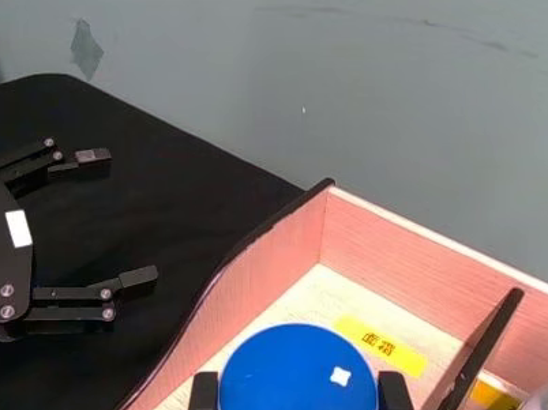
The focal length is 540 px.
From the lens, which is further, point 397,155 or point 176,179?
point 176,179

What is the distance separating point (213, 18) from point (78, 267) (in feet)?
0.866

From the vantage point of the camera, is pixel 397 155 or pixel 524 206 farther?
pixel 397 155

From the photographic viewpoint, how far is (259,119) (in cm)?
53.7

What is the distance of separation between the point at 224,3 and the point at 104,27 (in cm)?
20.8

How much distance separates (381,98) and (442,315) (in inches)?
8.44

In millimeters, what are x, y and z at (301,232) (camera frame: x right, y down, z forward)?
(15, 15, 284)

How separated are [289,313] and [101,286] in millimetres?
98

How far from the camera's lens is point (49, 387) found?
33.7 centimetres

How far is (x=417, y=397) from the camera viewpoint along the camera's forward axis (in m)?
0.247

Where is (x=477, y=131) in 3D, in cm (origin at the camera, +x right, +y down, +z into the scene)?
(15.0, -5.4, 39.5)

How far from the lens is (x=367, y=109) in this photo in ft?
1.474

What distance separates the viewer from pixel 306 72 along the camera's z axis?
47.4cm

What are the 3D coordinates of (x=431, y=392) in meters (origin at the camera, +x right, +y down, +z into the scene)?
(0.074, 0.089, 0.249)

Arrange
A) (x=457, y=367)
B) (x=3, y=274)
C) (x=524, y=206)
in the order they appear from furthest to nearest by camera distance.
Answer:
(x=524, y=206) > (x=457, y=367) > (x=3, y=274)

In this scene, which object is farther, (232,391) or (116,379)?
(116,379)

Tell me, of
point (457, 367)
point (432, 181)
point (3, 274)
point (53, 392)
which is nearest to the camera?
point (3, 274)

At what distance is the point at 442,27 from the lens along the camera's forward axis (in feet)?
1.240

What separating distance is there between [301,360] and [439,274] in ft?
0.419

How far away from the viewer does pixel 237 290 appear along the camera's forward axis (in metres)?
0.256

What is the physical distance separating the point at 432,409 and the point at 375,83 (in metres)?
0.271

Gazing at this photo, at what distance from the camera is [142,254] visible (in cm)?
44.7

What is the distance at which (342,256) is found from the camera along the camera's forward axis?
0.303 m
